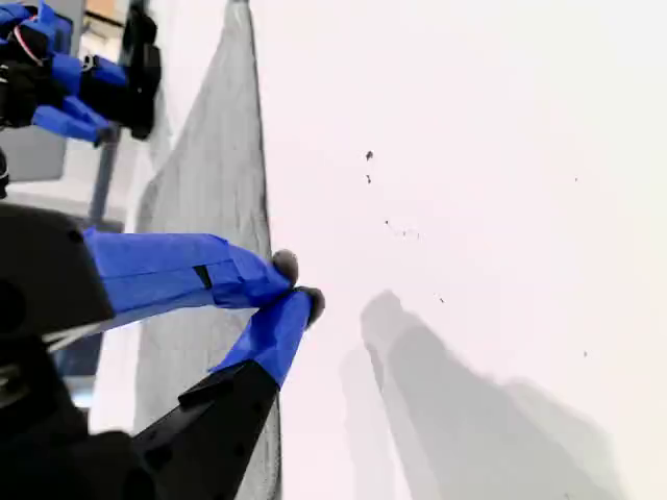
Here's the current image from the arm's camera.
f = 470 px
Query: How far back from the lens is the spot at pixel (525, 329)? Tell me briefly.
Result: Looks like 4 in.
Query: How far back from the lens is the spot at pixel (612, 209)? Tell me briefly.
Result: Looks like 4 in.
Query: How far back from the lens is the spot at pixel (511, 242)? Tell me briefly.
Result: Looks like 4 in.
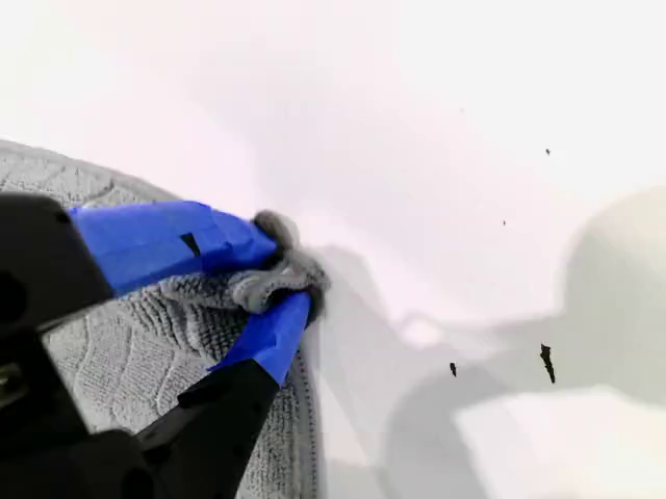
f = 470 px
Query: How far back from the lens is the spot at pixel (612, 141)? Tell me briefly.
Result: Looks like 4 in.
Query: How far back from the lens is the spot at pixel (593, 90)? Tell me briefly.
Result: Looks like 4 in.
Query: How far back from the lens is the spot at pixel (630, 378)? Tell me briefly.
Result: Looks like 4 in.
